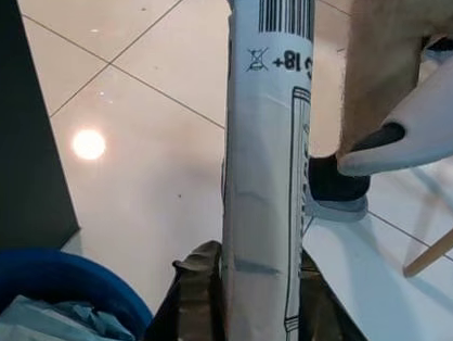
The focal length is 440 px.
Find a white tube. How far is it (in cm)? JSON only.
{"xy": [271, 23], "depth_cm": 6.6}
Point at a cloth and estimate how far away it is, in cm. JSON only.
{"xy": [69, 332], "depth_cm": 48.3}
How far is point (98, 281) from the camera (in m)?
0.46
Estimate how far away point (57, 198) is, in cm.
65.2
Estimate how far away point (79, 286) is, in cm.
48.6
